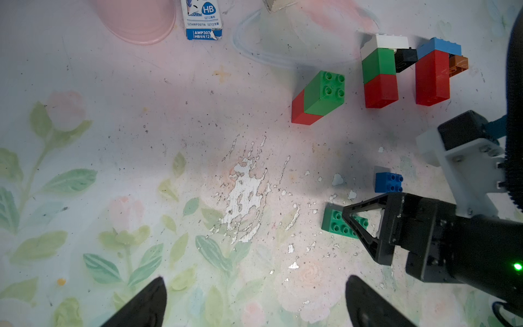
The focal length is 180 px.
1. teleop here, will the dark green oblong lego brick near x=324, y=97 fit between the pads at 3 inches open? (Y/N)
Y
2. What's the depth of the small blue brick near x=389, y=181 in this frame? Roughly is fine. Spell it out.
twelve inches
